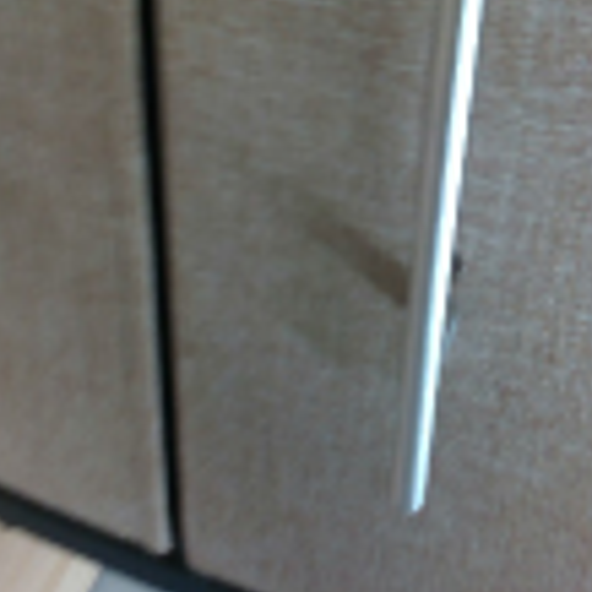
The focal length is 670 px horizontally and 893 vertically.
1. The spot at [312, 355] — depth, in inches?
9.8in.
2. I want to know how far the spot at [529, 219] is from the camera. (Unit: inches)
8.1in.
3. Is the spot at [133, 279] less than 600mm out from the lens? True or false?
True.
